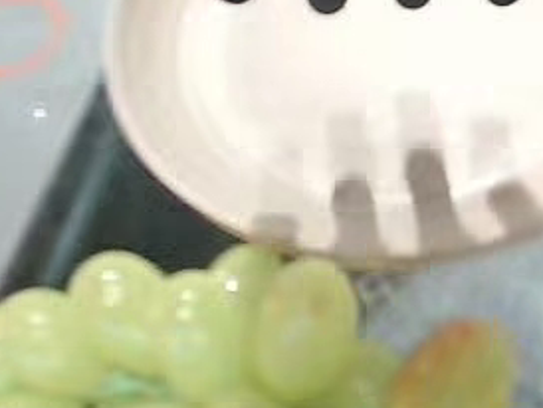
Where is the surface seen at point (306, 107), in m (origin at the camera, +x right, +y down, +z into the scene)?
(0.012, -0.033, 0.213)

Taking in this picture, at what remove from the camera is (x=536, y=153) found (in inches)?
6.96

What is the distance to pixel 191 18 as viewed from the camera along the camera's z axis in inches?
8.90

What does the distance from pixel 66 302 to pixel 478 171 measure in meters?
0.119

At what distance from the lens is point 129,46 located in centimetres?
21.1

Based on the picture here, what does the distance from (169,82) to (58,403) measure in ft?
0.337

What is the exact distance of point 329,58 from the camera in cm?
22.2

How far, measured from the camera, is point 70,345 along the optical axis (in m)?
0.162

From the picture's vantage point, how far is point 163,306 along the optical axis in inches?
5.64

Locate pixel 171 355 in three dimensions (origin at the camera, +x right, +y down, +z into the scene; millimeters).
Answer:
(-19, 31, 135)

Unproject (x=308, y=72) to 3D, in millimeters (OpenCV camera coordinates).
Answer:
(13, -47, 220)

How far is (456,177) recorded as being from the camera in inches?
7.22

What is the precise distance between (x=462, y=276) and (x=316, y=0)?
95 millimetres

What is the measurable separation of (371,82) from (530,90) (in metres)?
0.055

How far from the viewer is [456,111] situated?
19.8 centimetres

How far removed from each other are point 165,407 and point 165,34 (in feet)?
0.430

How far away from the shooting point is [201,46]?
0.736 feet
